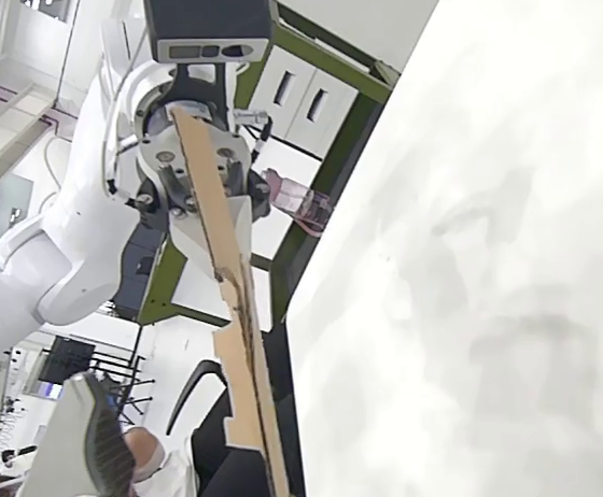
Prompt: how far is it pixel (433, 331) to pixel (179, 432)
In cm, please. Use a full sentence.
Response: The actual distance between pixel (433, 331) and pixel (179, 432) is close to 93.1 centimeters.

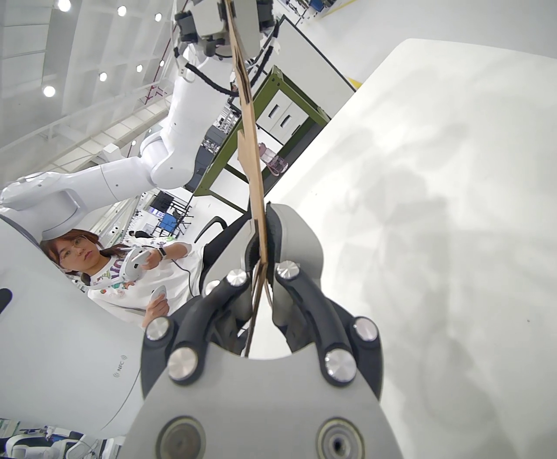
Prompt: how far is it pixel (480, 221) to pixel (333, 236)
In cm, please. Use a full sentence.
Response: The actual distance between pixel (480, 221) and pixel (333, 236) is close to 19.4 centimeters.

